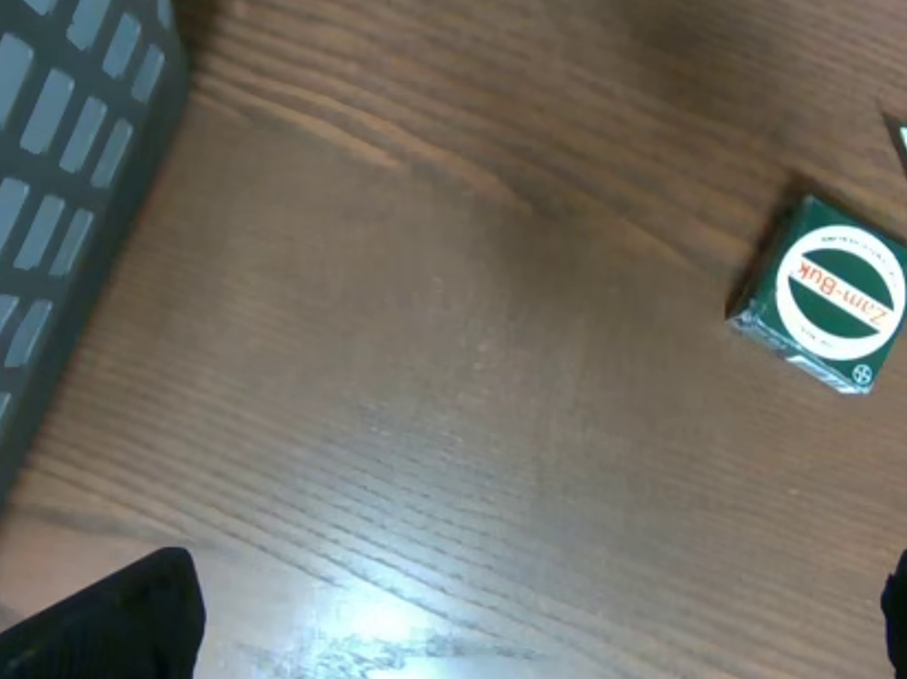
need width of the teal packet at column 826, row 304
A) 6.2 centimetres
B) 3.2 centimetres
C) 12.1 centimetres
A)
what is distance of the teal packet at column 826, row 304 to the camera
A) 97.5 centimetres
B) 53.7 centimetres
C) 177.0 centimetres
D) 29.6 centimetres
D)
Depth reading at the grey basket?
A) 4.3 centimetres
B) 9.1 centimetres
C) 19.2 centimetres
C)
